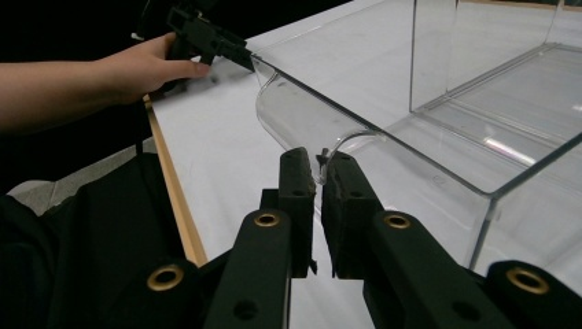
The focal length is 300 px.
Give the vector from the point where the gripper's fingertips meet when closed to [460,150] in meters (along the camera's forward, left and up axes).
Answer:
(0.115, -0.121, 0.017)

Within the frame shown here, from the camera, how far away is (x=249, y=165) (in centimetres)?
26.2

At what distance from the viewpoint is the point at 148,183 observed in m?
0.350

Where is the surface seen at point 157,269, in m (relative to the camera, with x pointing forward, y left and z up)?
(0.060, 0.027, -0.021)

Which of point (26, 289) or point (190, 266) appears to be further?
point (26, 289)

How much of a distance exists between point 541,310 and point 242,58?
402mm

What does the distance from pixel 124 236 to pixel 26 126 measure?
0.223 m

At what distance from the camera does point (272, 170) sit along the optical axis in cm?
24.9

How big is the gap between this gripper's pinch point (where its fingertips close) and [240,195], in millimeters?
132

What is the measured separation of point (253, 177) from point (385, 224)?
0.184 metres

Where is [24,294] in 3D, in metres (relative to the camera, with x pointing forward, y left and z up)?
(0.220, 0.198, -0.097)

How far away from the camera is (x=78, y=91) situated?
1.204 ft

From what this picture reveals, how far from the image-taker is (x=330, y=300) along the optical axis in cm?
16.4

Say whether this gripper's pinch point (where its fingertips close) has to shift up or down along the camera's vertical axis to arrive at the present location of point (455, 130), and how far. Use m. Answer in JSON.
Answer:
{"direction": "up", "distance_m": 0.034}

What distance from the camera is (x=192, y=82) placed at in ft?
1.456

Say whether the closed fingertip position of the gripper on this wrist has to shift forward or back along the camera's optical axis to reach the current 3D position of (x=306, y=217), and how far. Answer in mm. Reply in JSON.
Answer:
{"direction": "back", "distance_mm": 33}

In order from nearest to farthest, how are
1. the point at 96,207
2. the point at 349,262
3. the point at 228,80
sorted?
the point at 349,262 < the point at 96,207 < the point at 228,80

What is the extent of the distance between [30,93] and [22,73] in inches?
0.98

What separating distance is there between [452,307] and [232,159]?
0.238 meters

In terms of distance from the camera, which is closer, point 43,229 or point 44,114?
point 43,229

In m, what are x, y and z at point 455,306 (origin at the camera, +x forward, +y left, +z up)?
(0.050, -0.028, -0.024)

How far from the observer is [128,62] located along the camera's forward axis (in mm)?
372

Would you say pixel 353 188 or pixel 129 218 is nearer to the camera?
pixel 353 188

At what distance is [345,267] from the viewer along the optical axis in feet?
0.275

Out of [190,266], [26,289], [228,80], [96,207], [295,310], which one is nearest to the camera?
[190,266]

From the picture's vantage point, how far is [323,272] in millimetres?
179

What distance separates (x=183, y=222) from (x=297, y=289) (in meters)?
0.104
